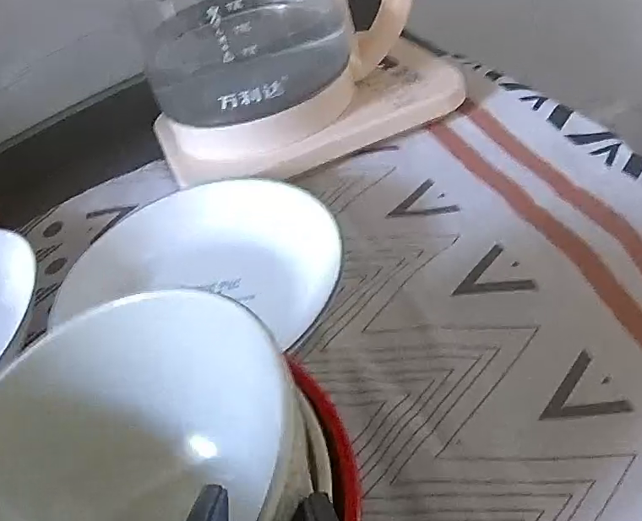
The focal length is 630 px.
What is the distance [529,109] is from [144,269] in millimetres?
311

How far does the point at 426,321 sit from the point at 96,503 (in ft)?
0.647

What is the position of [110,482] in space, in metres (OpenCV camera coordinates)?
(-0.073, 0.076, 0.199)

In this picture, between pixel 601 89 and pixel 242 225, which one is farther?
pixel 601 89

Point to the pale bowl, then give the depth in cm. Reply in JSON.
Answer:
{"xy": [113, 419], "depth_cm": 20.5}

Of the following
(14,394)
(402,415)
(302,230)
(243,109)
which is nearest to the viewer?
(14,394)

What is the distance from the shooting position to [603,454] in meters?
0.257

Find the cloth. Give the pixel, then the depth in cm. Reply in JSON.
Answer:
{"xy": [543, 318], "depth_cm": 31.6}

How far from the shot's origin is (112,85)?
0.569m

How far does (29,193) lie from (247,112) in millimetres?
246

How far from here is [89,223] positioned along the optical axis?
0.476 m

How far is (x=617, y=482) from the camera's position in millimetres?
246

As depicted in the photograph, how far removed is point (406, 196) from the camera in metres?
0.419

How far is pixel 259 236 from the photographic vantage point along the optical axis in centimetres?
39.9

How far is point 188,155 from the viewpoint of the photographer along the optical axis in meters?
0.466

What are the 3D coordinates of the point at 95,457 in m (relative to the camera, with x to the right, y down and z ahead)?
(-0.079, 0.068, 0.201)

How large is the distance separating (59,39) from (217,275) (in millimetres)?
308

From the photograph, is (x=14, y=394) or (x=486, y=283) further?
(x=486, y=283)

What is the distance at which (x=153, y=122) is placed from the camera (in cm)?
55.9
